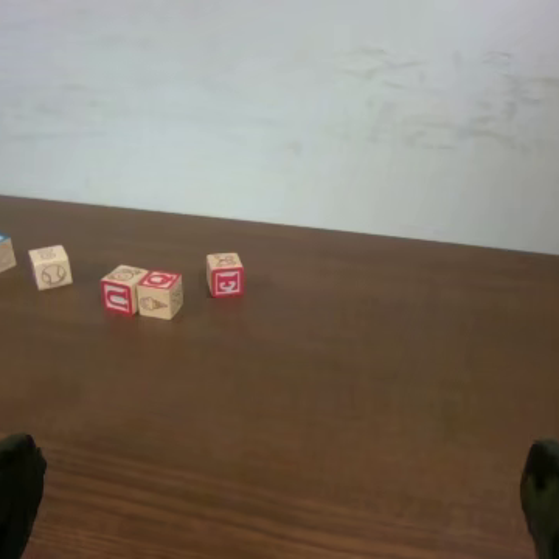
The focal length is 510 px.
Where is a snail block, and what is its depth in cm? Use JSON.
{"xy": [52, 263], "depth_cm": 46.2}
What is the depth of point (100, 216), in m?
0.631
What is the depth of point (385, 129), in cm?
55.9
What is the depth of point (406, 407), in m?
0.359
